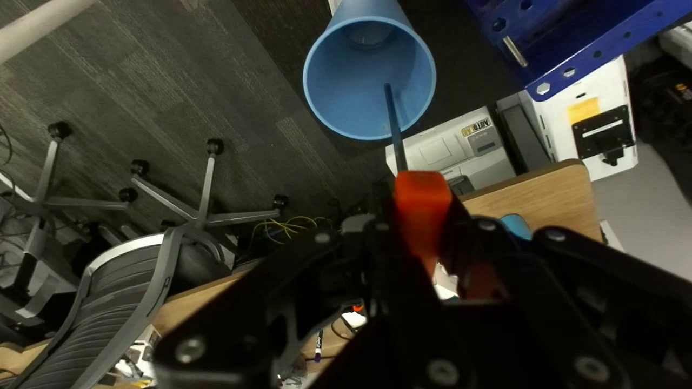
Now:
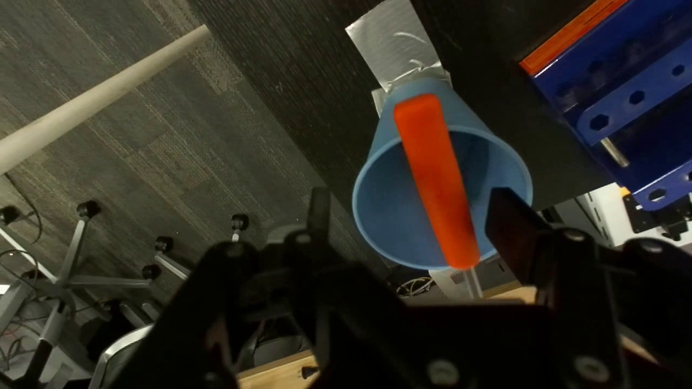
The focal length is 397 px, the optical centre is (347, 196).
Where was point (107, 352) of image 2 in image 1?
[90, 266]
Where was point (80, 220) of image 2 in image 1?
[52, 141]
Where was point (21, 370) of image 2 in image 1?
[8, 282]
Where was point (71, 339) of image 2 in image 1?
[55, 255]
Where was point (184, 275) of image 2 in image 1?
[164, 200]
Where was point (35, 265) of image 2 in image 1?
[12, 187]
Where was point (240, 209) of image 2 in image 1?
[215, 133]
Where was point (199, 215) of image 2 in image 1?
[174, 138]
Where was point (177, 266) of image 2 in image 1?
[155, 189]
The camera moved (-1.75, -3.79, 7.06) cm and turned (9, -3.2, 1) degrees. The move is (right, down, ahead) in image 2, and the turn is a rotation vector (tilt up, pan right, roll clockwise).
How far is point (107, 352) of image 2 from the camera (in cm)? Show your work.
Match in image 1: (90, 266)
Lens distortion: small
Without the rotation = (90, 266) rotated by (-9, 3.2, -1) degrees = (112, 333)
Shift in y = 333 − 352 = -19 px
Pixels from centre = 333 − 196 = 137 px
Depth = (focal length × move down − pixels from centre × move ahead) / shift = (397 × (-3.79) − 137 × 7.06) / (-19) = (-1504.63 − 967.22) / (-19) = -2471.85 / (-19) = 130.1 cm
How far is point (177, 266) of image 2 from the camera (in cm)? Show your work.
Match in image 1: (155, 189)
Lens distortion: small
Without the rotation = (155, 189) rotated by (-9, 3.2, -1) degrees = (180, 254)
Shift in y = 254 − 266 = -12 px
Pixels from centre = 254 − 196 = 58 px
Depth = (focal length × move down − pixels from centre × move ahead) / shift = (397 × (-3.79) − 58 × 7.06) / (-12) = (-1504.63 − 409.48) / (-12) = -1914.11 / (-12) = 159.5 cm
